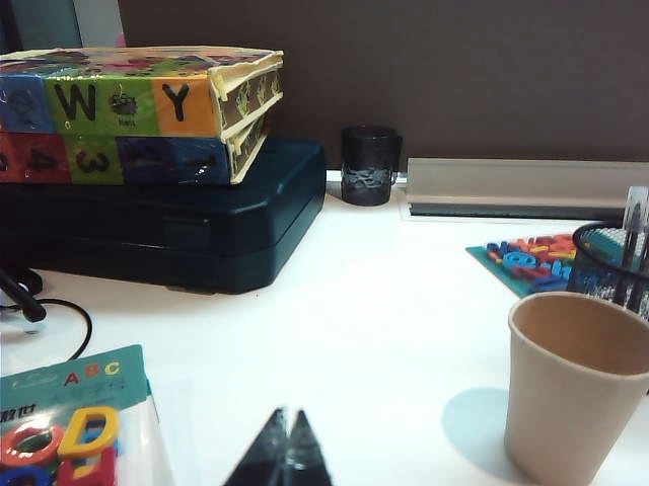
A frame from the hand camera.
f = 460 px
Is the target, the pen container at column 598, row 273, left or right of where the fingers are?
Right
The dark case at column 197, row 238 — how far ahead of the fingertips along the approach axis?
11.9 inches
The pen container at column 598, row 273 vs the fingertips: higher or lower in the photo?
Higher
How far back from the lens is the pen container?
12.3 inches
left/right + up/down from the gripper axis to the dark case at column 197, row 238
Left 4.6 inches / down 4.7 inches
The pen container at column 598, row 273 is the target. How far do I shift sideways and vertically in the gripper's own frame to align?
Right 7.4 inches / down 3.5 inches
